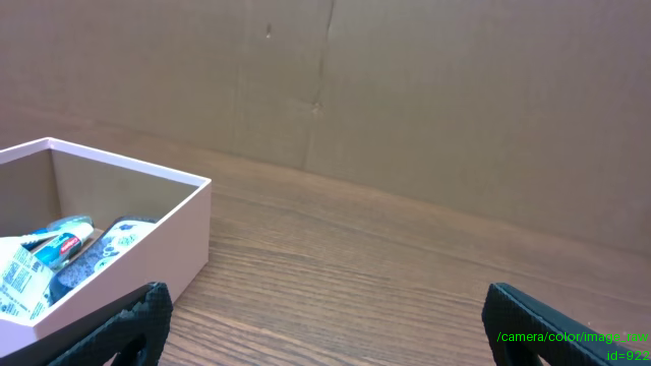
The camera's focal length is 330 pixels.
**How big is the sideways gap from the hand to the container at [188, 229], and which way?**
Left 5.1 in.

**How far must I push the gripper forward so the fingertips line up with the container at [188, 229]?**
7.6 in.

